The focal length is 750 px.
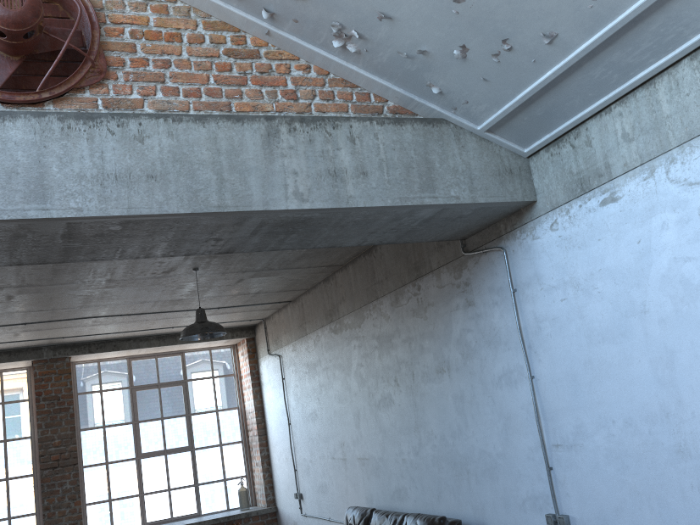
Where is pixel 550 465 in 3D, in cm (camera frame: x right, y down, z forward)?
(154, 155, 577)

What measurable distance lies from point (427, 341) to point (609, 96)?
10.9 ft

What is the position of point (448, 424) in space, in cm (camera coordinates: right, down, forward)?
(94, 154, 716)

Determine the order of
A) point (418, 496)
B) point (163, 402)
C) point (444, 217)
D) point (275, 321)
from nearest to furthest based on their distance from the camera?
point (444, 217), point (418, 496), point (275, 321), point (163, 402)

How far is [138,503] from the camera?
1262cm

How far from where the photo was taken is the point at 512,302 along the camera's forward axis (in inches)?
238

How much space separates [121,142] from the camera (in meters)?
4.63

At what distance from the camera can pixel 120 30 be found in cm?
492

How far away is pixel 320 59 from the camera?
531cm

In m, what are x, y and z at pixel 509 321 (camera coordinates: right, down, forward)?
(1.31, 0.48, 6.14)

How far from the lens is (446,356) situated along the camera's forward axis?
7.12 metres

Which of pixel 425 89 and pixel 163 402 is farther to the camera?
pixel 163 402

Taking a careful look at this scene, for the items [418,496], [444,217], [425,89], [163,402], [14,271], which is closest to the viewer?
[425,89]

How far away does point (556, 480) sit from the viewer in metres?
5.71

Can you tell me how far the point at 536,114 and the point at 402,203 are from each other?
1.14 metres

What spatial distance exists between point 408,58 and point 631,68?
4.71 ft

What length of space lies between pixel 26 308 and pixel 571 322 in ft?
21.2

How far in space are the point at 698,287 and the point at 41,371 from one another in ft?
33.7

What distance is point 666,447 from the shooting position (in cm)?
469

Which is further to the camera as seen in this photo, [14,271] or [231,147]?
[14,271]

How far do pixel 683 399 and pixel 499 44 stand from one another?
2449 mm

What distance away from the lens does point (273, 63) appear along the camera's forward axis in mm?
5279

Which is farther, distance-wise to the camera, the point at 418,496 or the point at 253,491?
the point at 253,491
